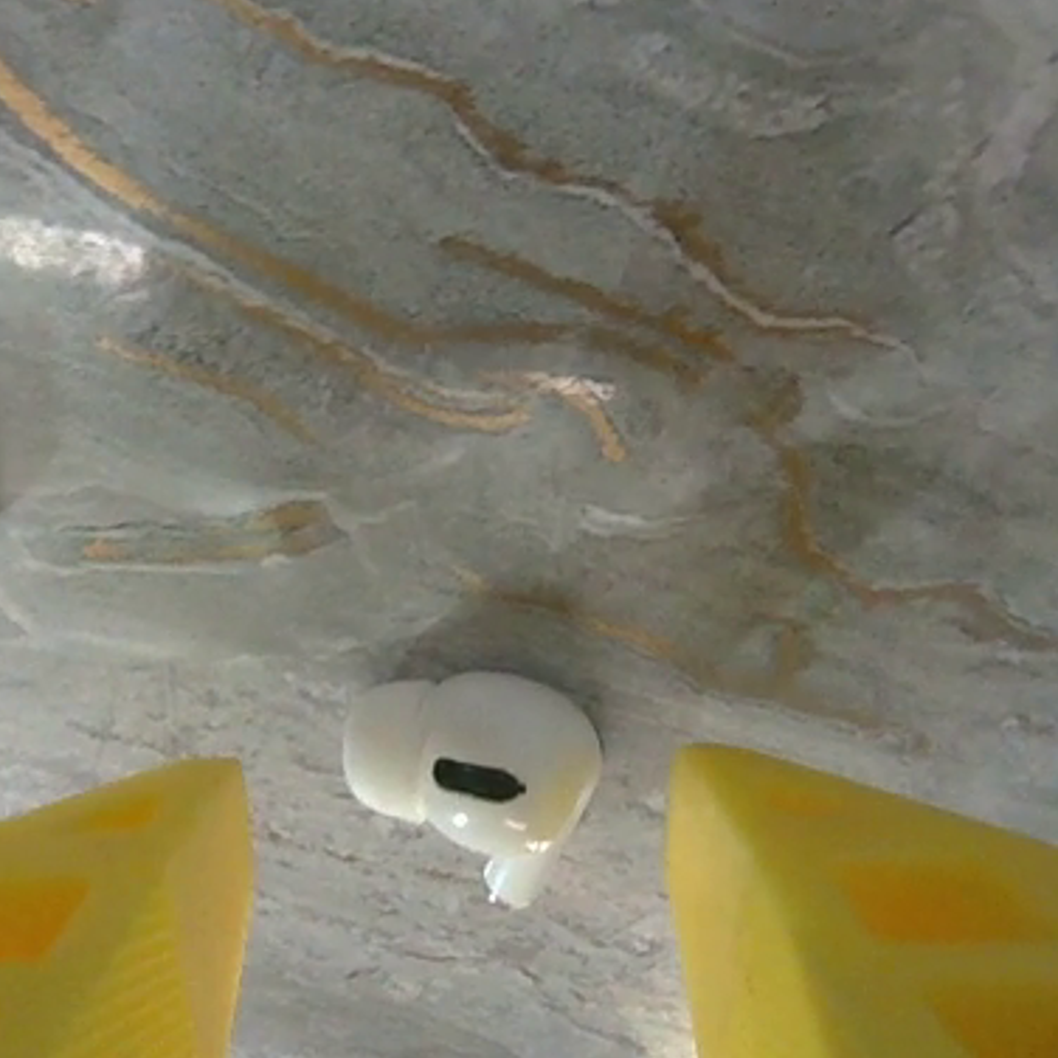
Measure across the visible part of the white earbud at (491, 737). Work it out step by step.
Real size ≈ 1.6 cm
Opposite edges: (429, 821), (534, 681)
Size in the image = sqrt((534 - 429)^2 + (821 - 681)^2) = 175 px
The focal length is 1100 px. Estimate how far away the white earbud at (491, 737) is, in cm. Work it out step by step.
Distance = focal length * real size / size in the image = 1100 * 1.6 / 175 = 10.1 cm
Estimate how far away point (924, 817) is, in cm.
7.5
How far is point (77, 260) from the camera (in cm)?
8.2
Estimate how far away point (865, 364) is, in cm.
8.1
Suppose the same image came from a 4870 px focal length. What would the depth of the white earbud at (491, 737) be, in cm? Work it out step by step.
Distance = focal length * real size / size in the image = 4870 * 1.6 / 175 = 44.5 cm
